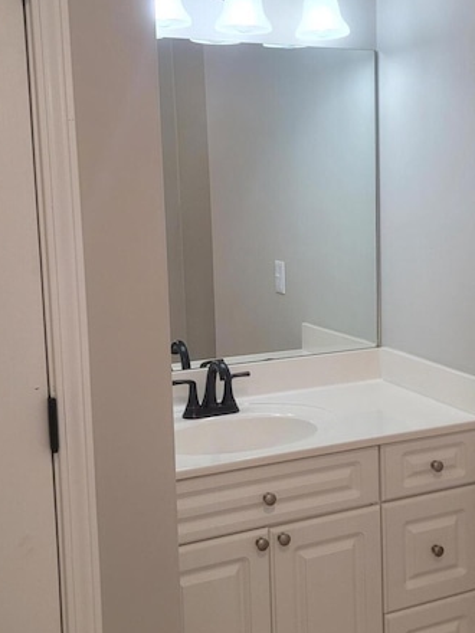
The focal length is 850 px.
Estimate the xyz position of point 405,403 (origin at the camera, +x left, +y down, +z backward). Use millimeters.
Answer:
(-489, 253, -2437)

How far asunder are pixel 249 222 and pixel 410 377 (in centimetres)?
68

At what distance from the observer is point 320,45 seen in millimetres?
2544

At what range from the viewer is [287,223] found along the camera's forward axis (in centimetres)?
261

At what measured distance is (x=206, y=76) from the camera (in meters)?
2.45

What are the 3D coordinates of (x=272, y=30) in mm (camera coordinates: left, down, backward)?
(-106, -858, -2502)

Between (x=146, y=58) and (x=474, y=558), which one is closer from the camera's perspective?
(x=146, y=58)

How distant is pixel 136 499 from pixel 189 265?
1.09 m

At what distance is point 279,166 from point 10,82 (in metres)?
1.34

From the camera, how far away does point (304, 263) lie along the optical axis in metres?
2.63

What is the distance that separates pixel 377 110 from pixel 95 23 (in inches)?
56.5

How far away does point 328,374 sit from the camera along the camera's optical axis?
2655 mm

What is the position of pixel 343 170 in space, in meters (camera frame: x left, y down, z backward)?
(-0.33, -0.46, -2.63)

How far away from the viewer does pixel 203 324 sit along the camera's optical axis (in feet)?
8.24

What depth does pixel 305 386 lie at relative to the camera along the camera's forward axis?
8.63 ft

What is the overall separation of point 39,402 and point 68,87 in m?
0.51

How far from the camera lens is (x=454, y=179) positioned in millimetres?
2272

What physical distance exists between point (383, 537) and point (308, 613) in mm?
265

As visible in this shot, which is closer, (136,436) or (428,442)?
(136,436)

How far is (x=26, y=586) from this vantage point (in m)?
1.46

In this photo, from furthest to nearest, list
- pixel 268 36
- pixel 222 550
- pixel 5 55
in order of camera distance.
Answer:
pixel 268 36
pixel 222 550
pixel 5 55

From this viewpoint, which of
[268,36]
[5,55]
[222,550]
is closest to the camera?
[5,55]

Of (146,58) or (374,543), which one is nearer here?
(146,58)
